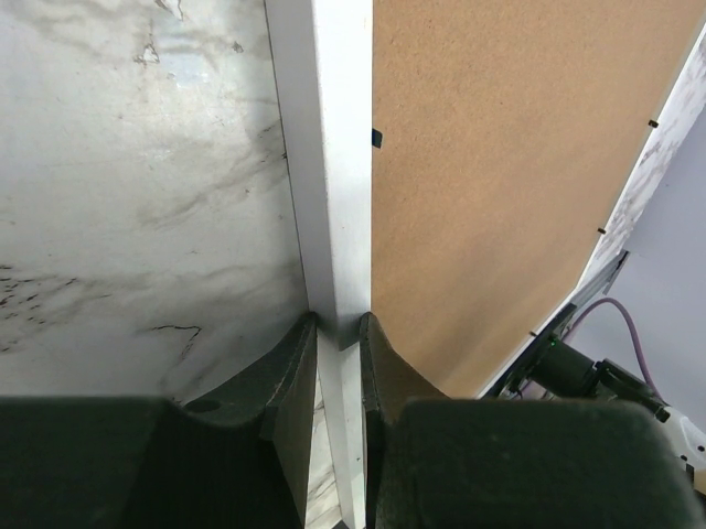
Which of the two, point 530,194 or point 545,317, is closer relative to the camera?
point 530,194

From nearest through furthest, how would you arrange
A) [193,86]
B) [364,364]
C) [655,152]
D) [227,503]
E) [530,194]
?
[227,503], [193,86], [364,364], [530,194], [655,152]

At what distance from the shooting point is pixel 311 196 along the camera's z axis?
0.365ft

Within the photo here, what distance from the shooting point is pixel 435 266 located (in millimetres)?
196

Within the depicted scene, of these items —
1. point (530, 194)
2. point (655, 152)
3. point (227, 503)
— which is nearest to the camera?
point (227, 503)

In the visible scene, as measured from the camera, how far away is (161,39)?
0.232 ft

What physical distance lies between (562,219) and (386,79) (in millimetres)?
251

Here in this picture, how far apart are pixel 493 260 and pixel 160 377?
0.193 m

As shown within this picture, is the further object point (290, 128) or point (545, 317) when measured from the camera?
point (545, 317)

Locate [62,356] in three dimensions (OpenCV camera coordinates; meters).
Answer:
(-0.061, 0.018, 0.088)

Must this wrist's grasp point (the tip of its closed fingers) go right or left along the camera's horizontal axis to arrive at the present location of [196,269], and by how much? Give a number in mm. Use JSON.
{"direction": "left", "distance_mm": 31}

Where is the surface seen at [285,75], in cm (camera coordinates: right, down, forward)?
(-1.5, -4.2, 9.2)

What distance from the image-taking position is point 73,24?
6.2cm

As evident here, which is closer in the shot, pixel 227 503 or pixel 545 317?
pixel 227 503

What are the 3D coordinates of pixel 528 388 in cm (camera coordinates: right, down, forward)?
(23.5, 16.2, 58.6)

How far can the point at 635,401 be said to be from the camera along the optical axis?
1.503 ft

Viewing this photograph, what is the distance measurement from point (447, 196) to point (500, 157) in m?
0.038

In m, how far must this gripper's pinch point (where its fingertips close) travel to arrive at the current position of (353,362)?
0.021

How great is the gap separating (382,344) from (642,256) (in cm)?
74.8

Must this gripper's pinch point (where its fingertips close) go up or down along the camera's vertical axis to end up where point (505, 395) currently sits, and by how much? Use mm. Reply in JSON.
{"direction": "down", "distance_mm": 132}

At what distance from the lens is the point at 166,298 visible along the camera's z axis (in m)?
0.099

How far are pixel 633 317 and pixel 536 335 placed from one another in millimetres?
371

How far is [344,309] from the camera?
5.48 inches

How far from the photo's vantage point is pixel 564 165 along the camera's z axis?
260mm

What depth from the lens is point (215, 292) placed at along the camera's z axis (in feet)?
0.360

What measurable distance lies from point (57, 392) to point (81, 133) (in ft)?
0.187

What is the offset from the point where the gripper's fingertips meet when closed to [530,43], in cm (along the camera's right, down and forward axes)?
(7.1, -10.3, 0.9)
